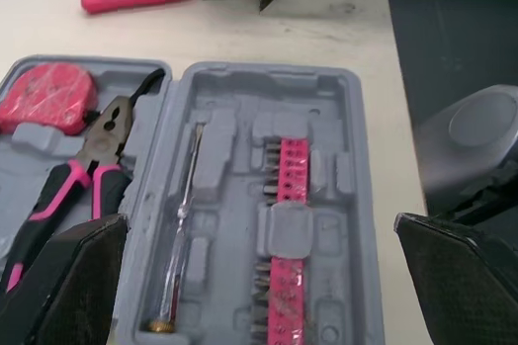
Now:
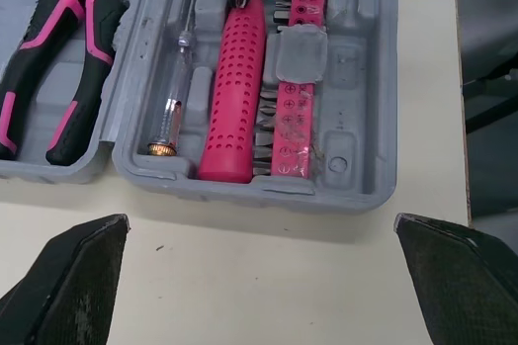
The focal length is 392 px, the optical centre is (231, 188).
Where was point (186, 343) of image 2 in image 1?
out of view
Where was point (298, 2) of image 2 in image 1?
[284, 179]
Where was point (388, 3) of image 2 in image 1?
[362, 182]
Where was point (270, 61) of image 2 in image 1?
[262, 235]
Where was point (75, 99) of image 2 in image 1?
hidden
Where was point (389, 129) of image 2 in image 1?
[375, 305]
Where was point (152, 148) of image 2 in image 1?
[153, 325]
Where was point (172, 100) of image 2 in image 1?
[171, 273]
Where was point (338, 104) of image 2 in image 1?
[325, 273]
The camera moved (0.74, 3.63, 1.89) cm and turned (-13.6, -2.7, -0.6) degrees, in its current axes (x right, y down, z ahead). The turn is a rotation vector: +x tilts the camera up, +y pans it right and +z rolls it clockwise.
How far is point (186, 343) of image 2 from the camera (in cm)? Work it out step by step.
Same point in image 1: out of view, so can't triangulate
Estimated depth ≈ 16.3 cm
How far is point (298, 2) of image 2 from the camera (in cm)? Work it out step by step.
Same point in image 1: (284, 179)
Lens distortion: small
Corrected for the turn = (284, 179) rotated by (13.6, 2.7, 0.6) degrees = (306, 84)
Shift in y = 84 − 2 = 82 px
Pixels from centre = 84 − 188 = -104 px
Depth = (focal length × move down − pixels from centre × move ahead) / shift = (392 × 3.63 − (-104) × 1.89) / 82 = (1422.96 − (-196.56)) / 82 = 1619.52 / 82 = 19.8 cm
